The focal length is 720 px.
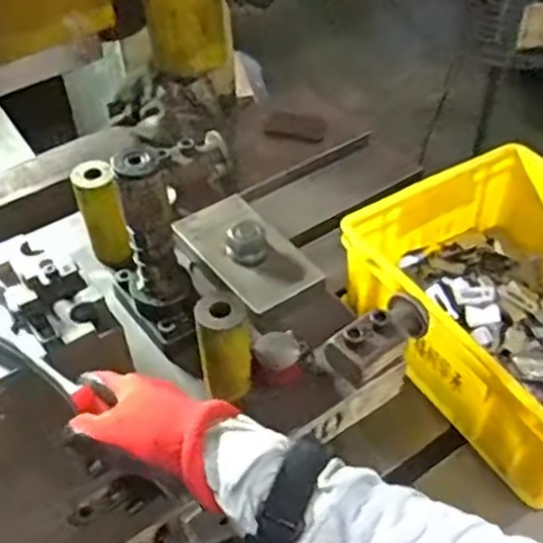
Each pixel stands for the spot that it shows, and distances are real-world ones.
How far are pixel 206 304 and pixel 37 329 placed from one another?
0.127m

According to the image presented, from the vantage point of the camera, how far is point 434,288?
812mm

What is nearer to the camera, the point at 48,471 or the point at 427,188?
the point at 48,471

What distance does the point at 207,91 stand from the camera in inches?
40.70

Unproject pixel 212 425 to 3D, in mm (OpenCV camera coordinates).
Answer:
(-34, 90, 415)

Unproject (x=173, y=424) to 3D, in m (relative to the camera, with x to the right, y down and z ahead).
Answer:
(-0.057, 0.089, 0.414)

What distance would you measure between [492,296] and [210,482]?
0.506m

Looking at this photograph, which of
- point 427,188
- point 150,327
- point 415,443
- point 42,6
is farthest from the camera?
point 427,188

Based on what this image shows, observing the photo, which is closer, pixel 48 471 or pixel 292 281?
pixel 48 471

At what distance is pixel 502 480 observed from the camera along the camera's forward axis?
2.247 ft

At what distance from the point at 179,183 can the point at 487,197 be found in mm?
401

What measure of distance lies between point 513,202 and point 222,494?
0.637 meters

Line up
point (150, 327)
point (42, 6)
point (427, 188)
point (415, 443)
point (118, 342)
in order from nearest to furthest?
point (42, 6), point (118, 342), point (150, 327), point (415, 443), point (427, 188)

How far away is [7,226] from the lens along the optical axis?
934 millimetres

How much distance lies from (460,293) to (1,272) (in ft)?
1.578

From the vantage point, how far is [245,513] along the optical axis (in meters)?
0.391

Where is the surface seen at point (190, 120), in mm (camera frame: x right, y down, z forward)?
(-105, -193, 967)

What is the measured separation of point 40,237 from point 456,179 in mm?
478

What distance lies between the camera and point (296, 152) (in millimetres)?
1140

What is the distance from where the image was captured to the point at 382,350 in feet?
1.999

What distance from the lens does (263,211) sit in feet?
3.338

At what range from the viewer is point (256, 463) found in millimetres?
392
